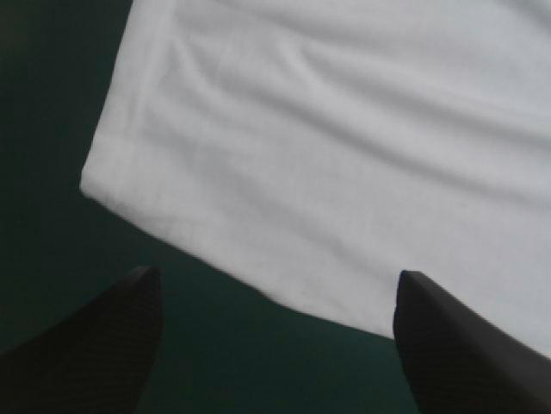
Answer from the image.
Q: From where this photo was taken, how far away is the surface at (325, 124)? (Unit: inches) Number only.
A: 10
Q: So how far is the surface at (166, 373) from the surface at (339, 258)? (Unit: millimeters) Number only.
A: 128
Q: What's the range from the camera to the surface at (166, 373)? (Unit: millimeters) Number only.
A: 263
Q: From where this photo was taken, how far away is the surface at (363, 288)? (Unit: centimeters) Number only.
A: 25
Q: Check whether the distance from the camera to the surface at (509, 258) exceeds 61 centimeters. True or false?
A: False
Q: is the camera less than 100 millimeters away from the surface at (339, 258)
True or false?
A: False
